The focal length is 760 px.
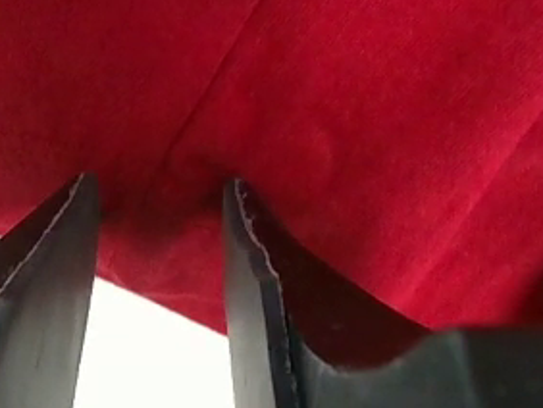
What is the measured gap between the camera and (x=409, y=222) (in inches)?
5.61

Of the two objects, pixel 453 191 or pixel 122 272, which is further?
pixel 122 272

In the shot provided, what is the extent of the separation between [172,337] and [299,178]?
0.065m

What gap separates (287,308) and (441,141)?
0.191 ft

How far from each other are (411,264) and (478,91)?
0.124ft

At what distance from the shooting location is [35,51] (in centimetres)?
12.4

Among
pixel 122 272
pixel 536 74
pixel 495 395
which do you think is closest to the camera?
pixel 495 395

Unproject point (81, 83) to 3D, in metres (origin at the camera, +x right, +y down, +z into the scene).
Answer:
(-0.033, -0.021, 0.128)

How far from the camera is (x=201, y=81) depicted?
0.128 m

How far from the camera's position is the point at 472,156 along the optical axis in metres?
0.134

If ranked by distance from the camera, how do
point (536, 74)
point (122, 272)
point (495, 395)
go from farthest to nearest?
point (122, 272) → point (536, 74) → point (495, 395)

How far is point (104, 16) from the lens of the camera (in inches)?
4.75

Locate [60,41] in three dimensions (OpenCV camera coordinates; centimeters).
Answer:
(-3.6, -2.7, 12.3)

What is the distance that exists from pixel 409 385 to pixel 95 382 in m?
0.174

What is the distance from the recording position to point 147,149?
13.8 cm

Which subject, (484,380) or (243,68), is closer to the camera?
(484,380)

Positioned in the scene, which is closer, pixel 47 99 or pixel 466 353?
pixel 466 353

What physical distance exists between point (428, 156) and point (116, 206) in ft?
0.195

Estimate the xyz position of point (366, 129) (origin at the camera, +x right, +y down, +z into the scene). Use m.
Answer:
(0.016, -0.013, 0.134)

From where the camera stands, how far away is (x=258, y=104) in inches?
5.18

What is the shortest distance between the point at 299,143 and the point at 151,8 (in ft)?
0.118

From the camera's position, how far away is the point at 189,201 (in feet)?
0.478

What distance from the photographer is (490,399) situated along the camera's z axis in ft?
0.109
